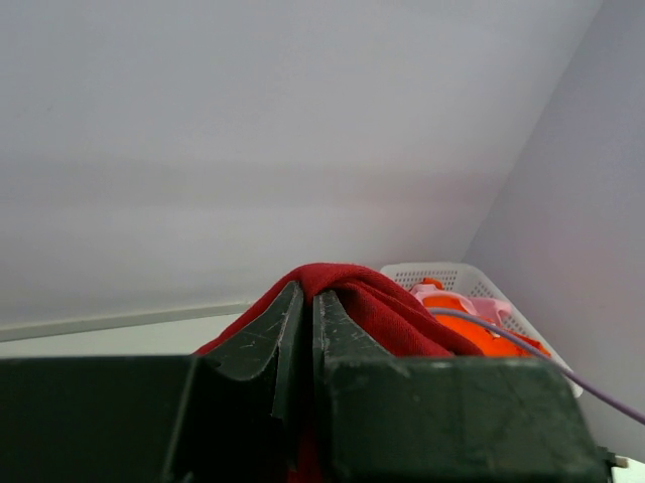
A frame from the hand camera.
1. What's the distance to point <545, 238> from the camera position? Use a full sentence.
Point <545, 238> sits 0.806 metres from the camera.
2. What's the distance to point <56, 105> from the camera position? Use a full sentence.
Point <56, 105> sits 0.474 metres from the camera.
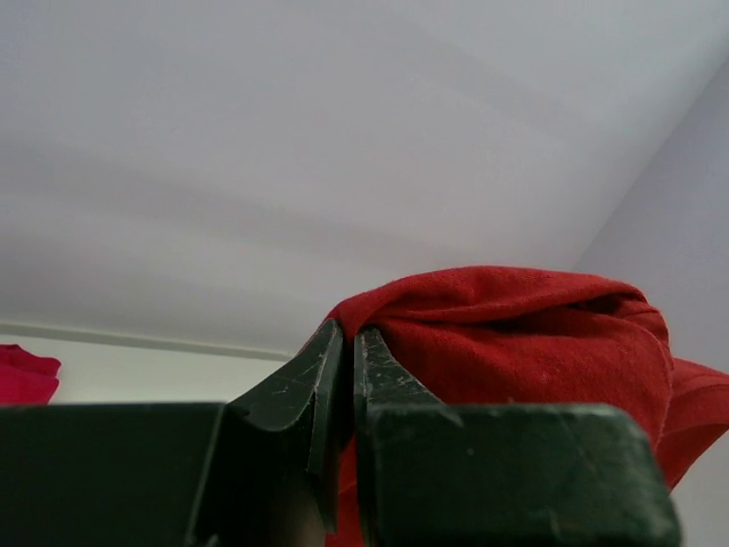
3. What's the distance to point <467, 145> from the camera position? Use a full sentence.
Point <467, 145> sits 0.747 metres from the camera.
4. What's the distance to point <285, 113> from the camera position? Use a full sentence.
Point <285, 113> sits 0.628 metres from the camera.
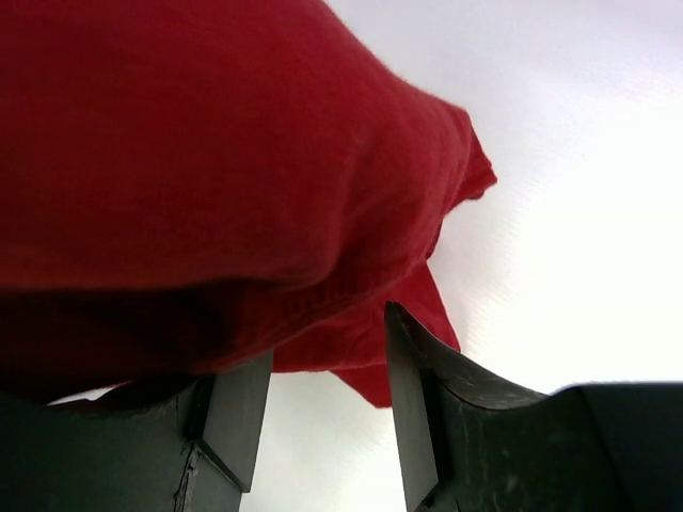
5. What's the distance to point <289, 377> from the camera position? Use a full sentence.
Point <289, 377> sits 0.317 metres from the camera.
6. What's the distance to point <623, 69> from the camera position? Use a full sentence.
Point <623, 69> sits 0.264 metres from the camera.
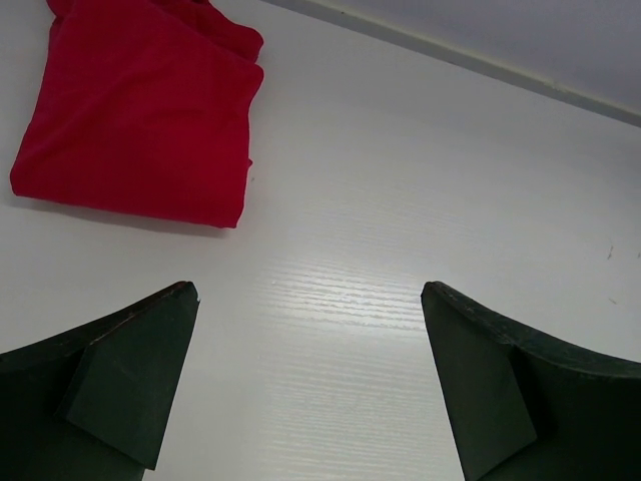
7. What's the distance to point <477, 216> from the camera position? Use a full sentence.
Point <477, 216> sits 0.383 metres from the camera.
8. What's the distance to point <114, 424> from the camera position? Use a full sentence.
Point <114, 424> sits 0.091 metres from the camera.
